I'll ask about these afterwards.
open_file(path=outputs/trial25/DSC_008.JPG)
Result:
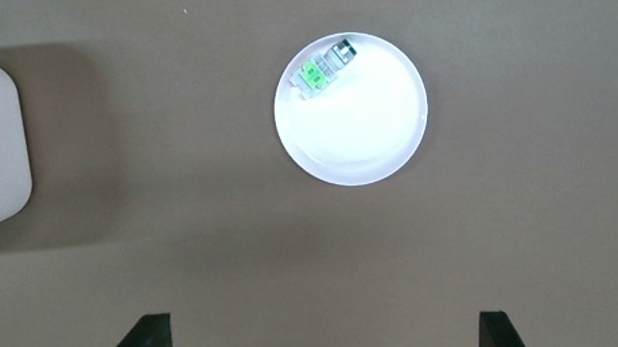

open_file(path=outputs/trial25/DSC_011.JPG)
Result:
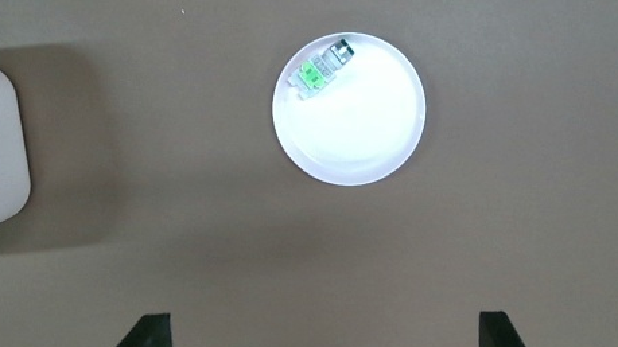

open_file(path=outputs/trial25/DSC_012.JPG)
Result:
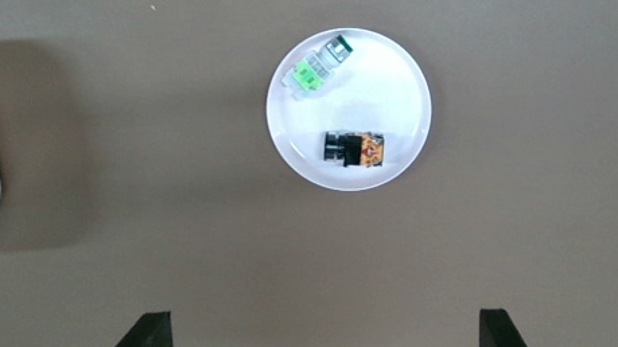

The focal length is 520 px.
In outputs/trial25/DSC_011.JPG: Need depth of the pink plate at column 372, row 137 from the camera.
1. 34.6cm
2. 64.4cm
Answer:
2.
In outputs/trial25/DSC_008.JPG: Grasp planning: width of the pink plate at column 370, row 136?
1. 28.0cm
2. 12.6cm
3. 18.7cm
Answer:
3.
